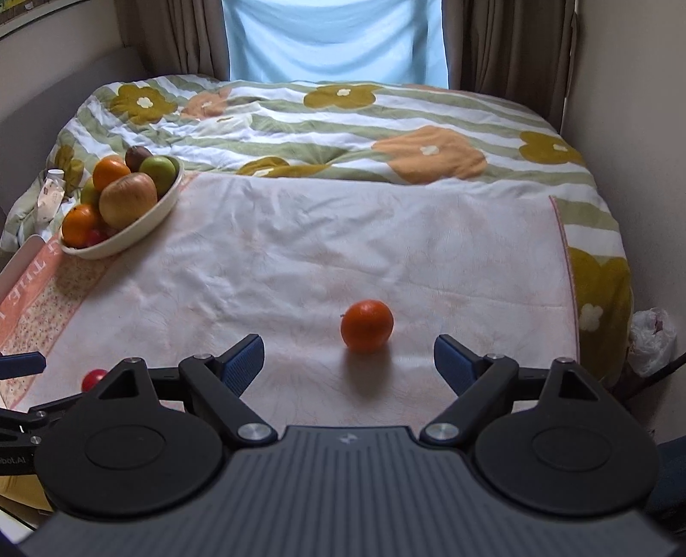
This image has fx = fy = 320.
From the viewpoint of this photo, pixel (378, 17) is 117.3 cm away.
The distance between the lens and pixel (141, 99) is 105.7 cm.
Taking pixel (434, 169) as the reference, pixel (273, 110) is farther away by 30.0 cm.
